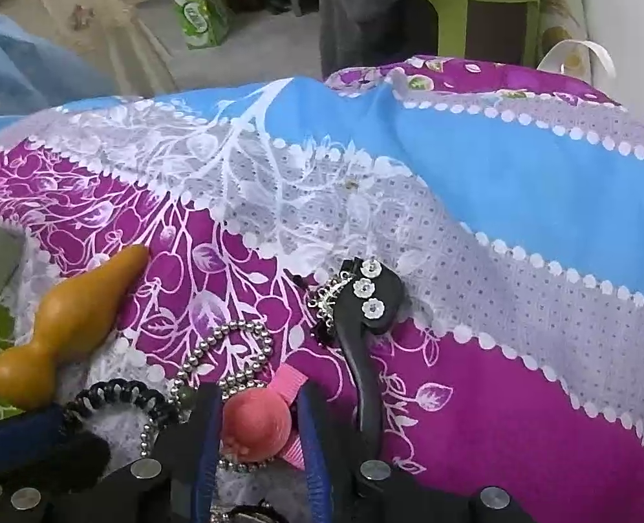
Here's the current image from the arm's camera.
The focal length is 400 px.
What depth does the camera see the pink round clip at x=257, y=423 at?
11.5 cm
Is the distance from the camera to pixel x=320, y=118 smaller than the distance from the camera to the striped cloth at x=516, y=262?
no
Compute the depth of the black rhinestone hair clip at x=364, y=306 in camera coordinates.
13.1 cm
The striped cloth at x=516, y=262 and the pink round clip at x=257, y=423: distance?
11.6 cm
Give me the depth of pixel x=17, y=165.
18.9 cm
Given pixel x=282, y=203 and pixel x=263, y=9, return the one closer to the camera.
pixel x=282, y=203
